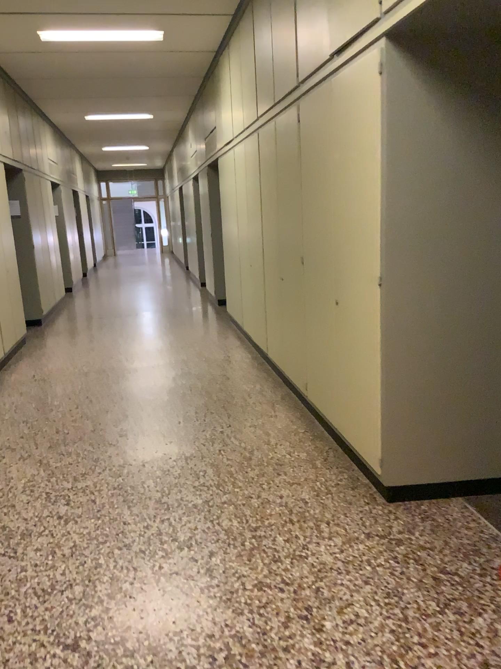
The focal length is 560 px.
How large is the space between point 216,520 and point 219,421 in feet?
4.33

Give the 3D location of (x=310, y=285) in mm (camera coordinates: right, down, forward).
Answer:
(407, -281, 3715)

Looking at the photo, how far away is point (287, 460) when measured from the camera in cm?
342

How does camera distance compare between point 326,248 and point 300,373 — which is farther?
point 300,373

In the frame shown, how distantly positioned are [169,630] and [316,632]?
21.3 inches

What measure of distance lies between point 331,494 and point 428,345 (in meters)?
0.96

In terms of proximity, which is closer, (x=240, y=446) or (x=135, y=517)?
(x=135, y=517)

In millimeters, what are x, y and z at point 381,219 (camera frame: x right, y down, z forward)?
(599, -489, 2537)

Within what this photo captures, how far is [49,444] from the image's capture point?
3.83 meters

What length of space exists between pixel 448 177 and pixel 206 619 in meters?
2.12

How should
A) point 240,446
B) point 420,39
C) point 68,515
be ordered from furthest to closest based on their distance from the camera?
1. point 240,446
2. point 68,515
3. point 420,39

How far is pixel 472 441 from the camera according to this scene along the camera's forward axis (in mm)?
2787

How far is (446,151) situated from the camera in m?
2.51

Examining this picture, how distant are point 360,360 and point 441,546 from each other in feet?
3.12

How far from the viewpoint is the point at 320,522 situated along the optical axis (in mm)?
2727

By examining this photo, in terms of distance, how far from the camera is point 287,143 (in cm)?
394

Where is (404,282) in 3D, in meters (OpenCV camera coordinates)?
(0.73, -0.21, 2.63)

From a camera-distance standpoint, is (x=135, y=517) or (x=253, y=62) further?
(x=253, y=62)

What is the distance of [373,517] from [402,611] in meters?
0.65

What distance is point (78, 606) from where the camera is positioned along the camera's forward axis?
223 cm

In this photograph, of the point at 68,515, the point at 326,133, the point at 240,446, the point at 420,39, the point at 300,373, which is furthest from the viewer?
the point at 300,373

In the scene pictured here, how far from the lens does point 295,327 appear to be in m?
4.21

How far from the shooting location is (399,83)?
7.91 feet
